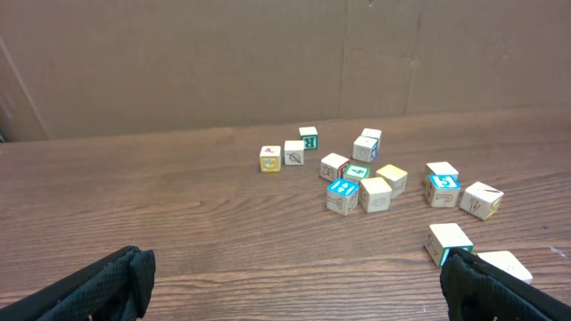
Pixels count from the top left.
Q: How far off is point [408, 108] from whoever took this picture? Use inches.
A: About 25.0 in from the camera.
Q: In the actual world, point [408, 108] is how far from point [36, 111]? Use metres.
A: Looks like 0.818 m.
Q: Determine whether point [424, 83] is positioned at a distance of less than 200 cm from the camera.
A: yes
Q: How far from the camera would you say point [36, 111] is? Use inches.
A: It's roughly 24.8 in from the lens.
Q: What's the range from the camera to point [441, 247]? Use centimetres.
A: It's roughly 27.9 cm from the lens.
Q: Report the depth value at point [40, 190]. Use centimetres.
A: Depth: 43.8 cm.
